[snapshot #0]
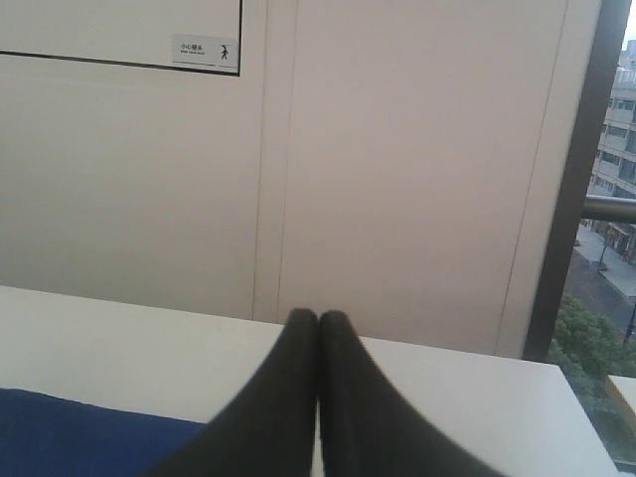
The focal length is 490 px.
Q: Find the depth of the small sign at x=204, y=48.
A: 34.8 in.
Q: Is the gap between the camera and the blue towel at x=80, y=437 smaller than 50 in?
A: Yep.
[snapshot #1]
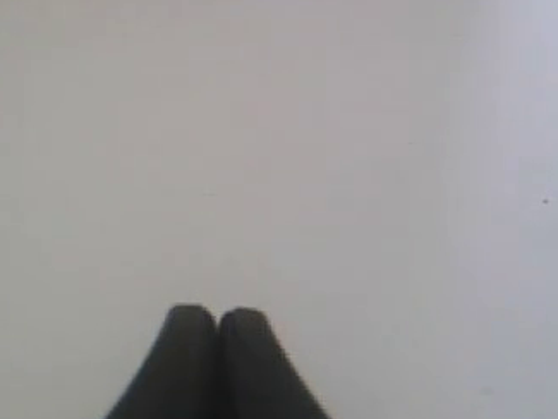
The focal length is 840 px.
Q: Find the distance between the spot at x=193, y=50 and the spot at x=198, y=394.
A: 17.0 in.
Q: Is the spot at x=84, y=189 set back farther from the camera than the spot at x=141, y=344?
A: Yep.
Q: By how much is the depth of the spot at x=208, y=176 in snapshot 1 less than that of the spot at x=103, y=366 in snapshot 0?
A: 9.8 in.
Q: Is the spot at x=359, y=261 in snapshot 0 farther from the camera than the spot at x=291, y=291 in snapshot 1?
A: Yep.
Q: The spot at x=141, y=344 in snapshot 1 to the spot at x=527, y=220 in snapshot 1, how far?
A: 7.2 in.
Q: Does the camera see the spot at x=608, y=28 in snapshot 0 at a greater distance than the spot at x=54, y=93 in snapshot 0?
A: Nope.
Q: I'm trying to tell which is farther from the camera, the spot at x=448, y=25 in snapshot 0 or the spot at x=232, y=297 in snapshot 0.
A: The spot at x=232, y=297 in snapshot 0.
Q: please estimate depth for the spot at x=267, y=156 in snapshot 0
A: 36.5 in.
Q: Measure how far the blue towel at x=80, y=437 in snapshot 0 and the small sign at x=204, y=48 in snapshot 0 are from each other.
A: 25.5 in.
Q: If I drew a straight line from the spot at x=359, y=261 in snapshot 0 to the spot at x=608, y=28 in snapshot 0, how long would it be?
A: 23.0 in.
